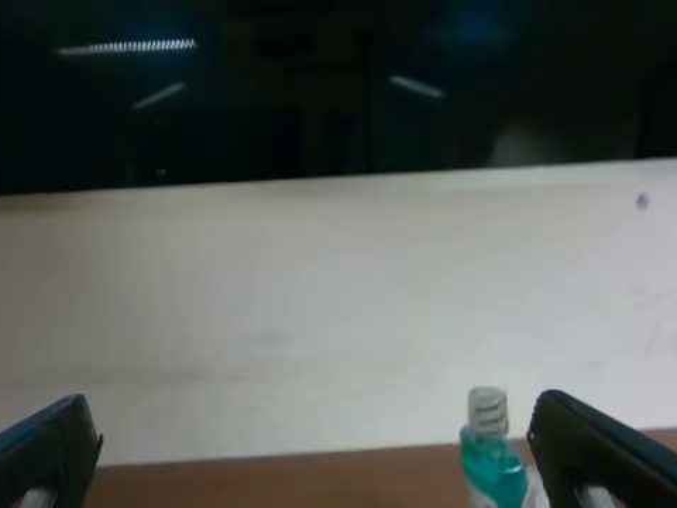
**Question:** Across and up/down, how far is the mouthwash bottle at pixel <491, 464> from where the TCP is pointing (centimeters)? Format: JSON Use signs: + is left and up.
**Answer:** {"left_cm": -14, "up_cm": -24}

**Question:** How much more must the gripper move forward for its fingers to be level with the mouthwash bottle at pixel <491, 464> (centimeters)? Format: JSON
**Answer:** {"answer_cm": 19}

